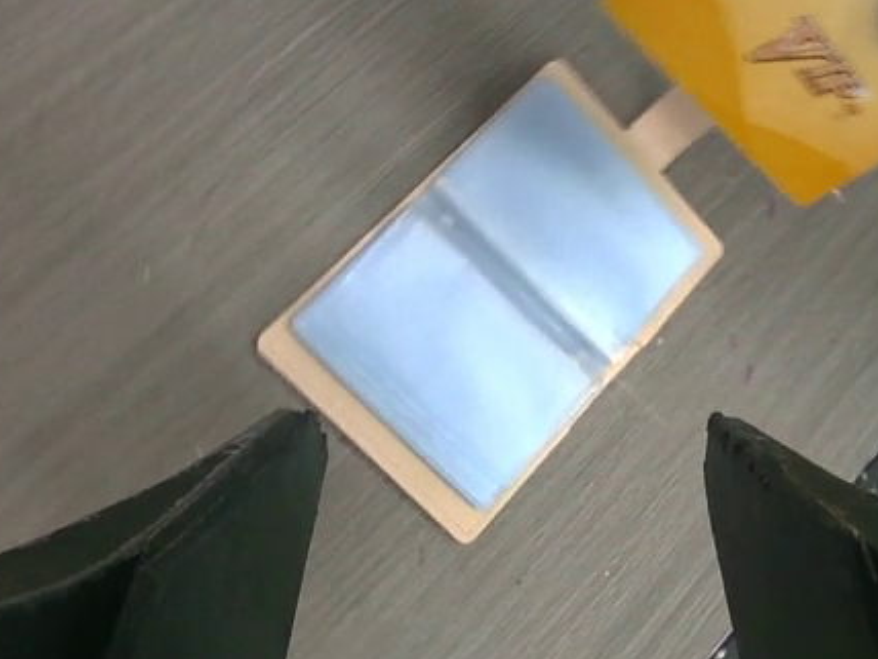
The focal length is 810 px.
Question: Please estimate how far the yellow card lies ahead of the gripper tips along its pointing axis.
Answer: approximately 8.7 cm

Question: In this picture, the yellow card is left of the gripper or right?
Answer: right

